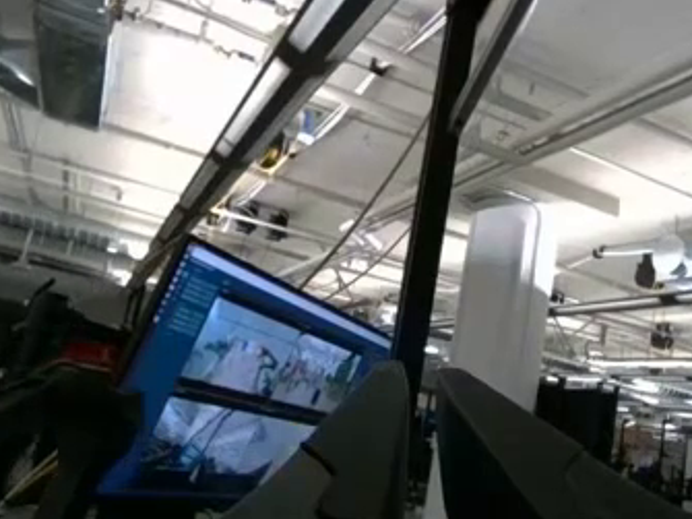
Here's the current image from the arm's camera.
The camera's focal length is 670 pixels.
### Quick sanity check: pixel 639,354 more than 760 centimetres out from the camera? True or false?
False

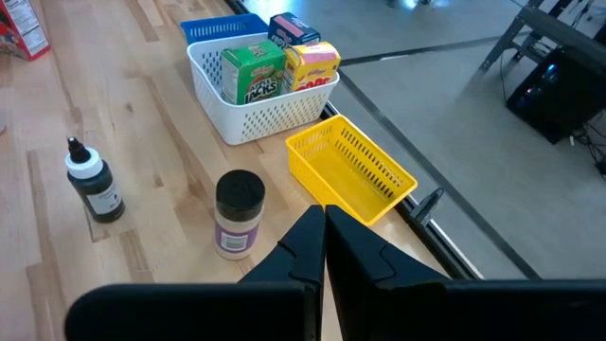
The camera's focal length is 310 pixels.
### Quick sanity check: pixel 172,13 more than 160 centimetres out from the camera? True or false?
False

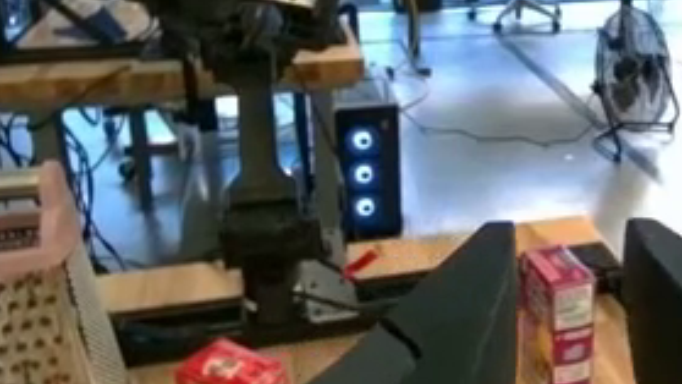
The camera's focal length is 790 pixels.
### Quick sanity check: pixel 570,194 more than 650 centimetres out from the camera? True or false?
False

